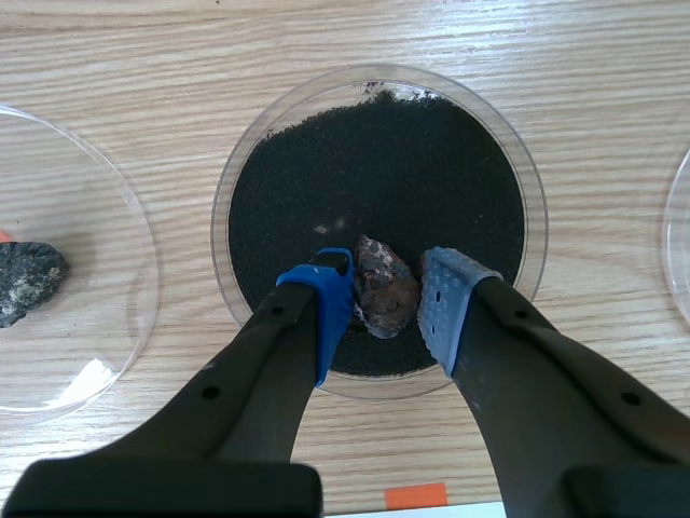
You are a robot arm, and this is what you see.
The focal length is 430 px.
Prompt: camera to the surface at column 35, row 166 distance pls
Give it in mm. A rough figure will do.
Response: 125 millimetres

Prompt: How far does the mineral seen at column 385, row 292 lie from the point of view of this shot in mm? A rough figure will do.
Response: 148 millimetres

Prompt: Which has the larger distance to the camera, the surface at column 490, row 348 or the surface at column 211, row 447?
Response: the surface at column 490, row 348

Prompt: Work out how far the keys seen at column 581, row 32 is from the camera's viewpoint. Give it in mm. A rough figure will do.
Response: I'd need a view that shows the keys, and this one doesn't.

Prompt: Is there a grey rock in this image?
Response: yes

